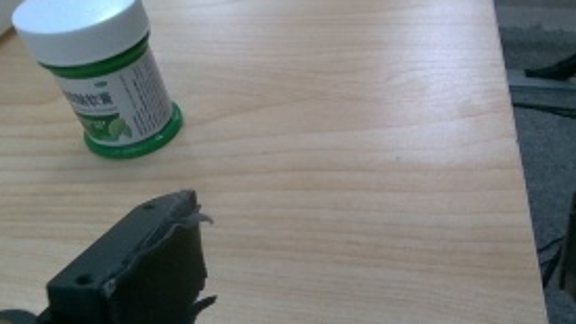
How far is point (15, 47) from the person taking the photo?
267 mm

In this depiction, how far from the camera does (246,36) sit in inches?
9.76

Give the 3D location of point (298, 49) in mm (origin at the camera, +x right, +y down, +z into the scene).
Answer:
(6, -56, 232)

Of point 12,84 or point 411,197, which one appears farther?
point 12,84

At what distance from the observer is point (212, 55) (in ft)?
0.778

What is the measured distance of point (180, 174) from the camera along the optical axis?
175mm

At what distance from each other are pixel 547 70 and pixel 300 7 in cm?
116.3

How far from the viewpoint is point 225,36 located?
250mm

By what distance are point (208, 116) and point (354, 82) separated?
66 millimetres

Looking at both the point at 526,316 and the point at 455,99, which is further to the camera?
the point at 455,99

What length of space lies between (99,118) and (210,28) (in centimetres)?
10.5

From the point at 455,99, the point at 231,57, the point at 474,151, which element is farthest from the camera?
the point at 231,57

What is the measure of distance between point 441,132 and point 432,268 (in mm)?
64

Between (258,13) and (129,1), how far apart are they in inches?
4.48

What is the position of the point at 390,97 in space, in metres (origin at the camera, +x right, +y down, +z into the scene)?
(0.045, -0.028, 0.195)

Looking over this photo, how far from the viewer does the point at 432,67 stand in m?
0.207

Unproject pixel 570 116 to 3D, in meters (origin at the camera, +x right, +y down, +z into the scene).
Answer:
(0.693, -0.115, 1.046)

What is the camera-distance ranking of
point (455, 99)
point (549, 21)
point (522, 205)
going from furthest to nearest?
point (549, 21)
point (455, 99)
point (522, 205)

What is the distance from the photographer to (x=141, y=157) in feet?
0.610

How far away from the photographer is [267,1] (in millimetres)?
276

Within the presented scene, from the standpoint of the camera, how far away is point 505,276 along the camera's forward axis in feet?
0.408

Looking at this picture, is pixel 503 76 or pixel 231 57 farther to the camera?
pixel 231 57

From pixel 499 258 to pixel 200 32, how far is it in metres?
0.195
